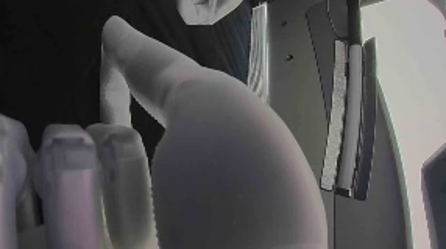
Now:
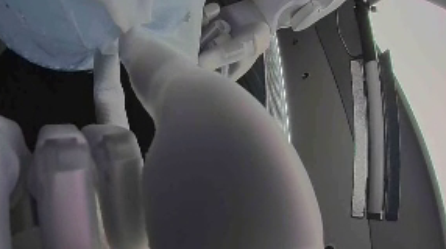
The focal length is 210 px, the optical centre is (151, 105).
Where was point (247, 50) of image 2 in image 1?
out of view
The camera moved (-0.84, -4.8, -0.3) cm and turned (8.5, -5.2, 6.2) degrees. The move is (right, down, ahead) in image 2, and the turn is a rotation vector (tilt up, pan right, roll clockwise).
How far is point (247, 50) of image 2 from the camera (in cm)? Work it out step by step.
In image 1: out of view, so can't triangulate
Estimated depth ≈ 26.1 cm
